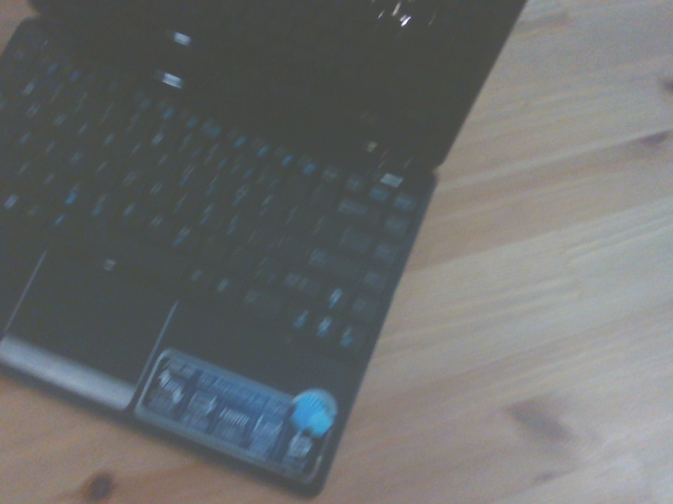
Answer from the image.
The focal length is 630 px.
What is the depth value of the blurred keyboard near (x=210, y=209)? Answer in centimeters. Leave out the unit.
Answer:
39.8
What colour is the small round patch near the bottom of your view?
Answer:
It is light blue.
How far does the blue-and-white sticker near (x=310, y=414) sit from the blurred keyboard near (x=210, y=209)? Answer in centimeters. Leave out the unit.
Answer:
14.0
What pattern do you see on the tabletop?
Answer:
Wood grain with dark knots
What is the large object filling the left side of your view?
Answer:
An open black laptop
